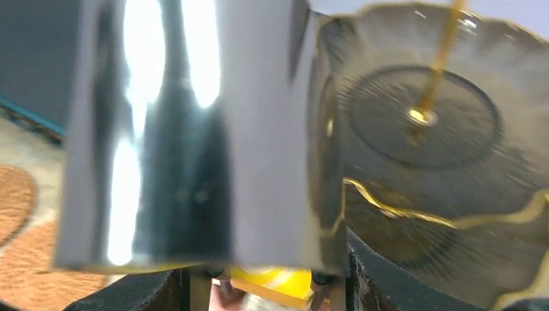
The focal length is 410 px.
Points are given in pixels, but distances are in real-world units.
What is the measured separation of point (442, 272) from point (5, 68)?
487 mm

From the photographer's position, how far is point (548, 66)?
274mm

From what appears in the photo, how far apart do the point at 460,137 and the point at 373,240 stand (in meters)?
0.12

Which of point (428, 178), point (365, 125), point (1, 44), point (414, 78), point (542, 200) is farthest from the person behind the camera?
point (1, 44)

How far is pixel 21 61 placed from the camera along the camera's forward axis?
0.46 m

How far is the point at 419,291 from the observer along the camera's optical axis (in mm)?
81

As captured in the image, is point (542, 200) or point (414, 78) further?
point (414, 78)

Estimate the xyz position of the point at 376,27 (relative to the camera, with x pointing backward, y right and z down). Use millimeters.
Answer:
(-316, 77, -96)

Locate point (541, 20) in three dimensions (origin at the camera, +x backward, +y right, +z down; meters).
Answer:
(-0.444, 0.286, -0.144)

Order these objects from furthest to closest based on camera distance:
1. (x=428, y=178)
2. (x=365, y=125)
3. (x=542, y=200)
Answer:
1. (x=365, y=125)
2. (x=428, y=178)
3. (x=542, y=200)

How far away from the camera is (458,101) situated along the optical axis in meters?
0.28

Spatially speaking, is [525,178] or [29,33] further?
[29,33]

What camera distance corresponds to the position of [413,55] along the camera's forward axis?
12.28 inches

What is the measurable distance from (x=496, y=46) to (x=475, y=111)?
5.8 centimetres

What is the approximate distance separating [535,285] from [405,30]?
0.21m

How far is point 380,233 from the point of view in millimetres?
345

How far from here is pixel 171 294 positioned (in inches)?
3.29

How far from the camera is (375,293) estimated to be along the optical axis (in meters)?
0.08

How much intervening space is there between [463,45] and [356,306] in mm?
272

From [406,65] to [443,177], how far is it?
11.1 cm

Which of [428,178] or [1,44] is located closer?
[428,178]

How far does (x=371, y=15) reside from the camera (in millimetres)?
318

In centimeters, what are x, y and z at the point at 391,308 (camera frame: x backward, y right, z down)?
(-6.9, 2.0, 2.7)
